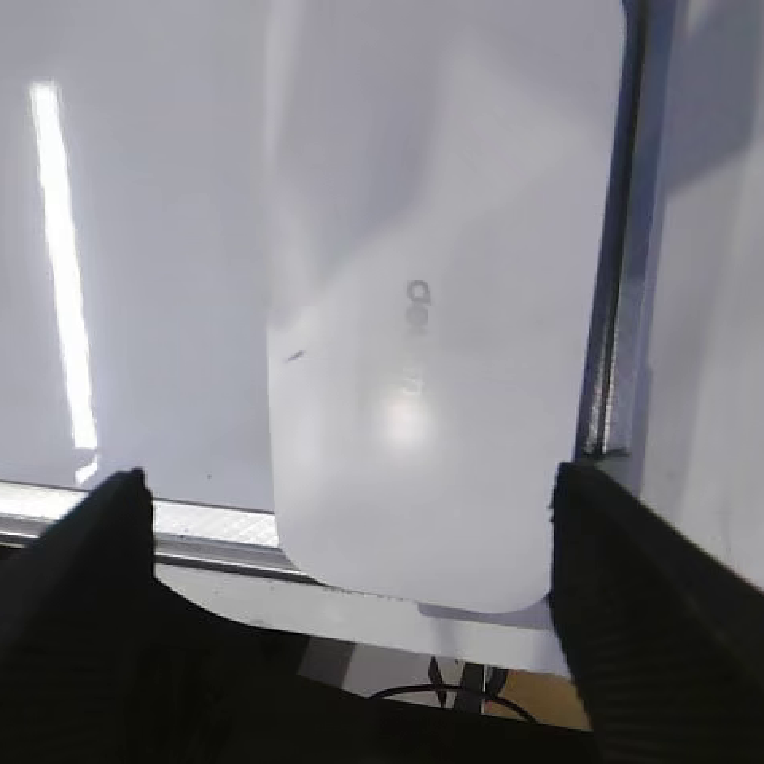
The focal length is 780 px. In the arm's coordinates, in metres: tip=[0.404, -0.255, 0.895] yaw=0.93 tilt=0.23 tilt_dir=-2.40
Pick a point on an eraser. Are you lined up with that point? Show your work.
Eraser: at (448, 287)
Where the gripper would land: (383, 420)
Gap right in the picture ≈ 0.011 m
Gap up in the picture ≈ 0.028 m
Picture right, in the arm's axes = (cos(yaw), sin(yaw)) = (cos(0.93), sin(0.93)) = (0.598, 0.802)
Picture up, in the arm's axes = (-sin(yaw), cos(yaw)) = (-0.802, 0.598)
Move = gap right × picture right + gap up × picture up = 0.011 × (0.598, 0.802) + 0.028 × (-0.802, 0.598) = (-0.016, 0.026) m
Goal = tip + move = (0.404, -0.255) + (-0.016, 0.026) = (0.388, -0.229) m
Distance to move = √((-0.016)² + 0.026²) = 0.031 m
Lined up (within 0.02 m)? 0.031 ≥ 0.02, so no
